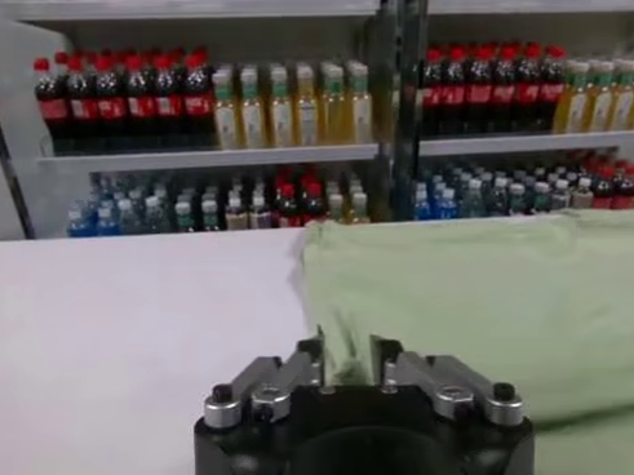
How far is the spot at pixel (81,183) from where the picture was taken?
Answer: 131.1 centimetres
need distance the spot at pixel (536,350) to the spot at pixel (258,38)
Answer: 129.1 centimetres
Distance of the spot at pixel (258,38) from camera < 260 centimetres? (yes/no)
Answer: yes
